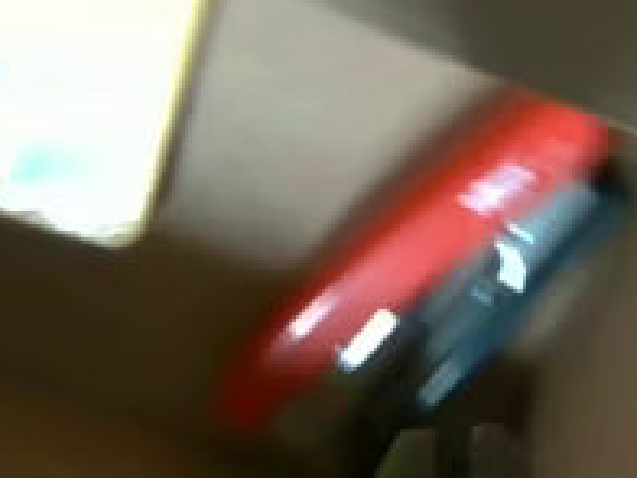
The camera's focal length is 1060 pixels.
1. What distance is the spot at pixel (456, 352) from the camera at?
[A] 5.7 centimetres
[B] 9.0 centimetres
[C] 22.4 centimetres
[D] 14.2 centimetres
C
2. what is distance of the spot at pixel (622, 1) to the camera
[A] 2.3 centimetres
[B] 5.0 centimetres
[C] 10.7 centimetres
C
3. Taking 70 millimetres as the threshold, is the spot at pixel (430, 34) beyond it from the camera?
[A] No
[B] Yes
B
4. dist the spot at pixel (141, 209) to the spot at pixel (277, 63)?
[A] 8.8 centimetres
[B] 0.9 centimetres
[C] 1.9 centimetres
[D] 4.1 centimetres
D
